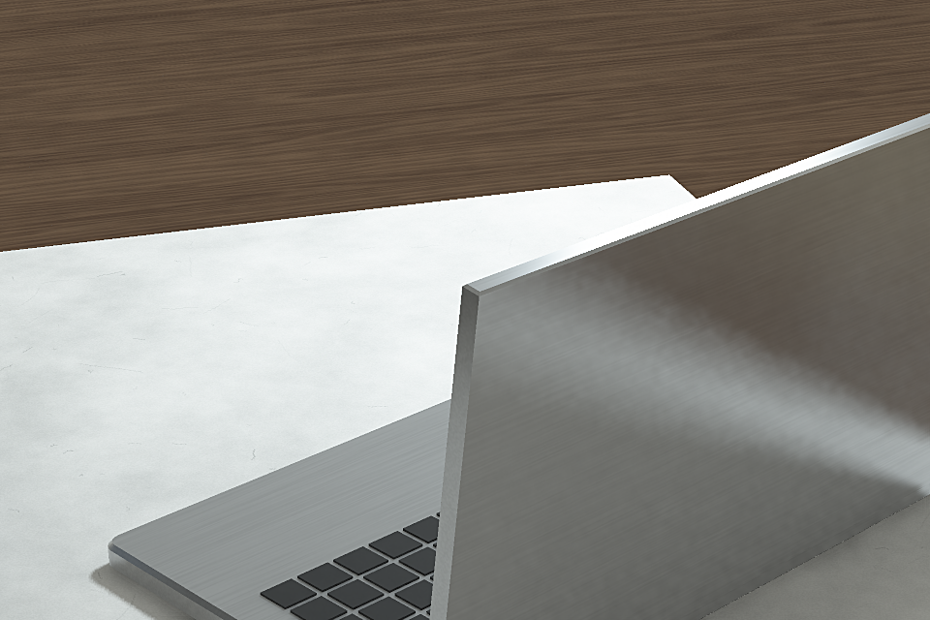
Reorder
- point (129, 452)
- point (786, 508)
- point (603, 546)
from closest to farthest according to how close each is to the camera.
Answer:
point (603, 546) → point (786, 508) → point (129, 452)

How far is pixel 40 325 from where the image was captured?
3.874ft

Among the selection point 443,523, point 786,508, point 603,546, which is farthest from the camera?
point 786,508

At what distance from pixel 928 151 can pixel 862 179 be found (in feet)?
0.133

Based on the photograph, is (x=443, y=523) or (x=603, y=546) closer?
(x=443, y=523)

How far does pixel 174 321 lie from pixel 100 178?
2758mm

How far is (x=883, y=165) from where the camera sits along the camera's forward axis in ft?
2.782

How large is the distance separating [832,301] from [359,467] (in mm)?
243

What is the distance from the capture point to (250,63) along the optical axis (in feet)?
14.785

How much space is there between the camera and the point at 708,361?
0.821 metres

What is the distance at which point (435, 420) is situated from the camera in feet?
3.420

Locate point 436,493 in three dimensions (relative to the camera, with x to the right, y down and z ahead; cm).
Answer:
(-1.2, 8.0, 97.6)

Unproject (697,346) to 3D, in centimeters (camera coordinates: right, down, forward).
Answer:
(8.4, 1.3, 81.2)

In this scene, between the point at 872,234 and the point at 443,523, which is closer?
the point at 443,523

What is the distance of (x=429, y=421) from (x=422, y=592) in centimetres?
15.7

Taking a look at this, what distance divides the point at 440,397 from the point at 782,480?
24.3cm

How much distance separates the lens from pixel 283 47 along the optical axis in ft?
15.103

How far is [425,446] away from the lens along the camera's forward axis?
1019mm

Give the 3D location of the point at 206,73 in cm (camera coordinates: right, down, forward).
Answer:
(-51.0, -46.8, 445.0)

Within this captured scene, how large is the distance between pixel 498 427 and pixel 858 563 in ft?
0.832

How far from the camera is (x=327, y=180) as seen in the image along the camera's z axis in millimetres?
3865

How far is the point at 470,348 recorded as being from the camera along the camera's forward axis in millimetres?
723
